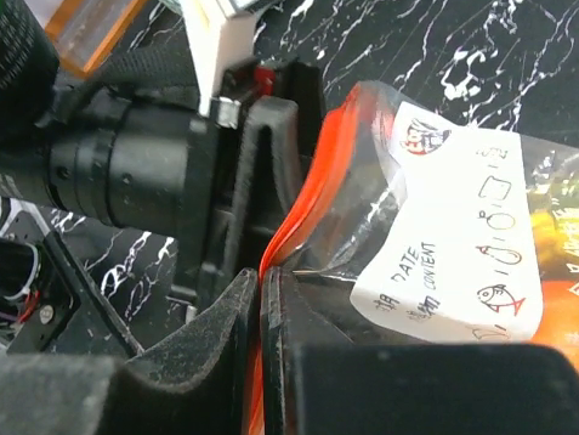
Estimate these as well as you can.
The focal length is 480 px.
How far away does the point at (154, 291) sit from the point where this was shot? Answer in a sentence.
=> From the lens, the point at (154, 291) is about 433mm away.
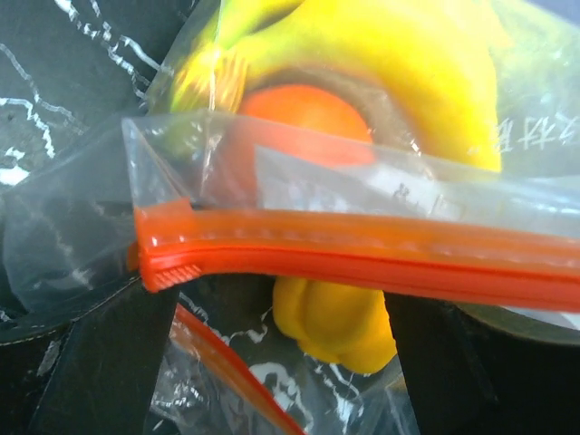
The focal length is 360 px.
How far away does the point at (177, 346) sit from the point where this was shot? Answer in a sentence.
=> From the lens, the point at (177, 346) is about 156mm away.
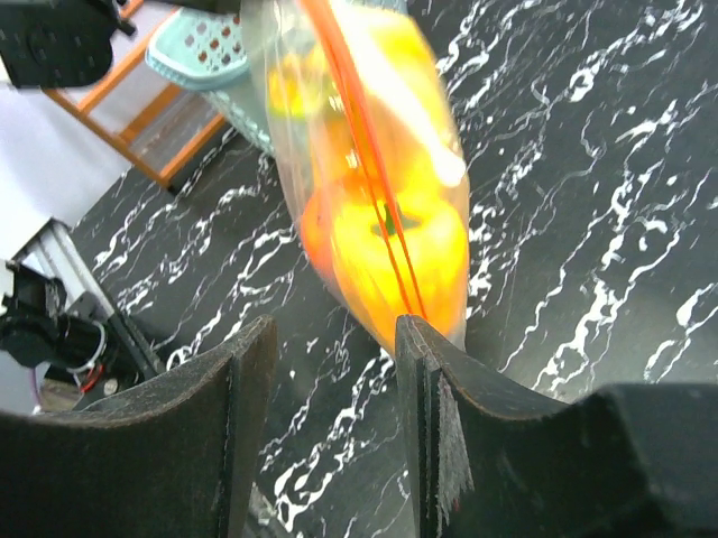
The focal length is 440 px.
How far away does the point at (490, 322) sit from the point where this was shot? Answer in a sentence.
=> From the lens, the point at (490, 322) is about 388mm away.
